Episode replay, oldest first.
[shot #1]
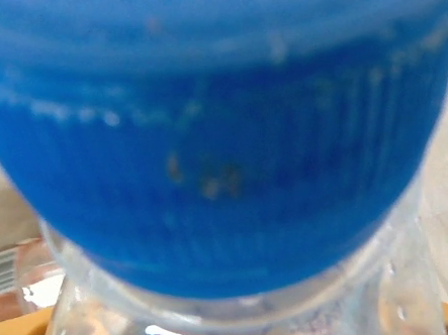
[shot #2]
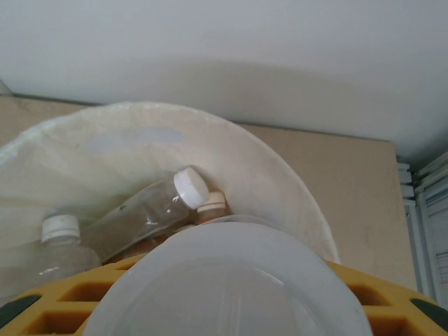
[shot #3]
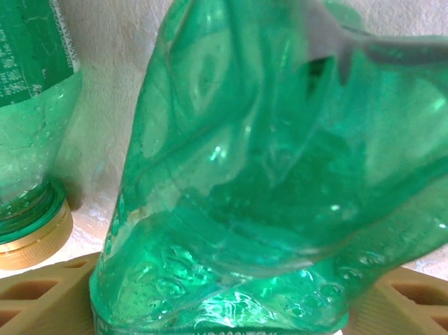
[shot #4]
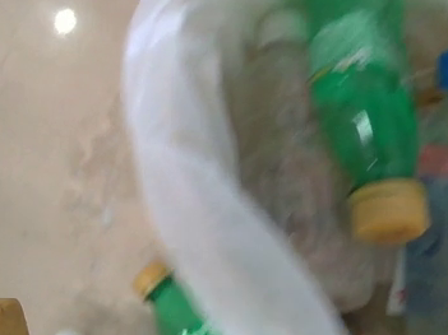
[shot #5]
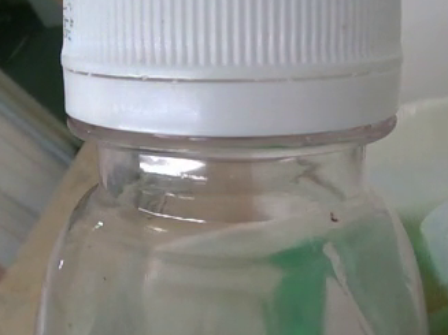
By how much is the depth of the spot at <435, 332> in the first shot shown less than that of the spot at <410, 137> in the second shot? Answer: 46.7 centimetres.
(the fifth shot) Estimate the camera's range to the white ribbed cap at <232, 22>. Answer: Approximately 5.8 centimetres.
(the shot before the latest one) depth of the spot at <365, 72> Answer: Approximately 21.2 centimetres.
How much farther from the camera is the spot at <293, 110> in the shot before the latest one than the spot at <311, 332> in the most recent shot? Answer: 17.7 centimetres.
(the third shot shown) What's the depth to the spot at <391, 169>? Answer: Approximately 7.5 centimetres.
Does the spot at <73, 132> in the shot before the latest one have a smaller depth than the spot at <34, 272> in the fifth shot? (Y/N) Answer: Y.
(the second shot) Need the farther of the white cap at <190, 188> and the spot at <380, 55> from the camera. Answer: The spot at <380, 55>.
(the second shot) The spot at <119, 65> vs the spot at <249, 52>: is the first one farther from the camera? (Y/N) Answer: Y.
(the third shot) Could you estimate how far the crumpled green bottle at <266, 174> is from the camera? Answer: Approximately 7.0 centimetres.
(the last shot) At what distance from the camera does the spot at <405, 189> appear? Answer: Approximately 22.2 centimetres.
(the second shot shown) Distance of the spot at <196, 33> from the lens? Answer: Approximately 41.1 centimetres.
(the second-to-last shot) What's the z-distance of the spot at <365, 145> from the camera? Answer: Approximately 21.2 centimetres.
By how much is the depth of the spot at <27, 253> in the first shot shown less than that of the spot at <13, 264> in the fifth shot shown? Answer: 59.9 centimetres.
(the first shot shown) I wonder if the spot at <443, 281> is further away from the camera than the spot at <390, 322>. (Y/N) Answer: Y.
